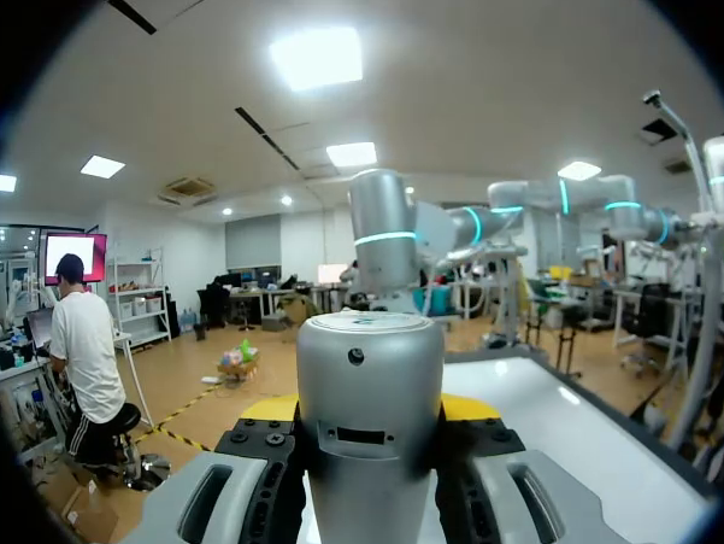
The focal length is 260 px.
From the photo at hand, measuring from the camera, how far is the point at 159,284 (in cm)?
368.0

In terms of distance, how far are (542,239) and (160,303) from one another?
7106 mm

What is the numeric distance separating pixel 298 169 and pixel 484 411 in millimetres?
3931

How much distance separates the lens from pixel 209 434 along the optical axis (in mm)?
1297

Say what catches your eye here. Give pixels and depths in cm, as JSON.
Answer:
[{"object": "grey inspection probe", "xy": [369, 436], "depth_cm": 6.6}]

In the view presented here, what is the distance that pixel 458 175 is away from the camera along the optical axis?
3.780 m

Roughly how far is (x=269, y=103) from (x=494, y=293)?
4.664 m

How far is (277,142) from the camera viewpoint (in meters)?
2.648

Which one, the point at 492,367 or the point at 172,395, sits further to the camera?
the point at 172,395

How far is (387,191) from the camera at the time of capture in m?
0.376

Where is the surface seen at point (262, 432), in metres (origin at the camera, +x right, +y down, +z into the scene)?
(-0.033, 0.051, 0.066)

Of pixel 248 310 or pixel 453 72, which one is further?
pixel 248 310

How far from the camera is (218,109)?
1.724m

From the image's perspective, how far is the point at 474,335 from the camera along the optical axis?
3357 millimetres

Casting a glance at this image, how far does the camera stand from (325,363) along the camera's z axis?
71mm

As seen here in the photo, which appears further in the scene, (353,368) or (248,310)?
(248,310)

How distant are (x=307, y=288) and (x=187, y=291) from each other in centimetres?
264.5

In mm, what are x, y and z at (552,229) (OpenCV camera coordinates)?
(3582, -863, 3821)
